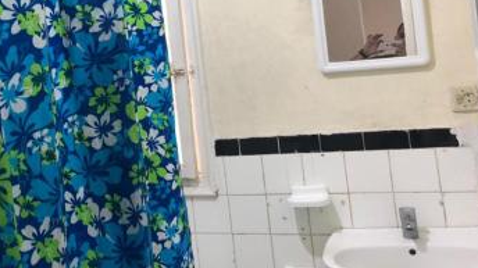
camera to the wall-mounted mirror distance pls
[m] Number only.
2.10
